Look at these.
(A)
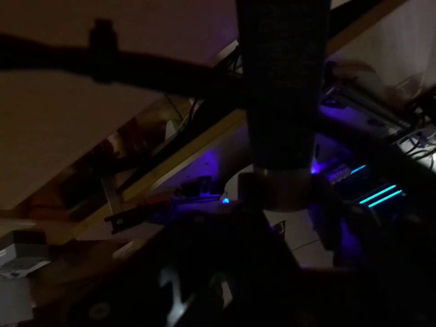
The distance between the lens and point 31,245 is one thousand four hundred seventy-nine millimetres.
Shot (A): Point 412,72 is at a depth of five hundred thirty-eight millimetres.
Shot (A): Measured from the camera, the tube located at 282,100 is one hundred twenty-eight millimetres away.
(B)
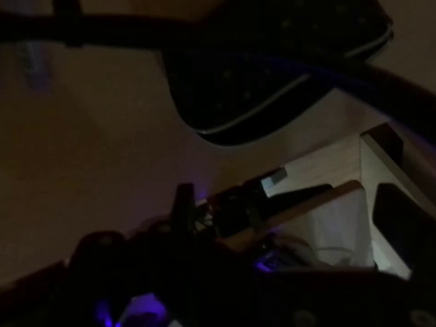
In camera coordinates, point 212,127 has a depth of two hundred seventy-three millimetres.
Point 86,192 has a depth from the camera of four hundred thirty-five millimetres.
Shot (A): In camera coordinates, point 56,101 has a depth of three hundred seventy-one millimetres.
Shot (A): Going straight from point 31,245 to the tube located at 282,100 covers one thousand six hundred thirty-seven millimetres.
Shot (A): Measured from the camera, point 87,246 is two thousand one hundred forty-eight millimetres away.
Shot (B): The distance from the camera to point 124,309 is one hundred fifteen millimetres.
